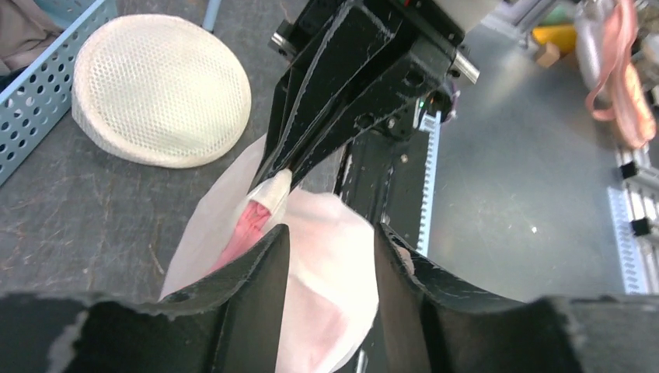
Is the spot at pixel x=343, y=242 farther from the camera than the spot at pixel x=76, y=33, or is it the other way around?
the spot at pixel x=76, y=33

Along the viewing direction, how far away is the spot at pixel x=500, y=88? In centimetres, please.
60.4 centimetres

Give me the depth of the spot at pixel x=266, y=306. In centimetres, please.
9.3 centimetres

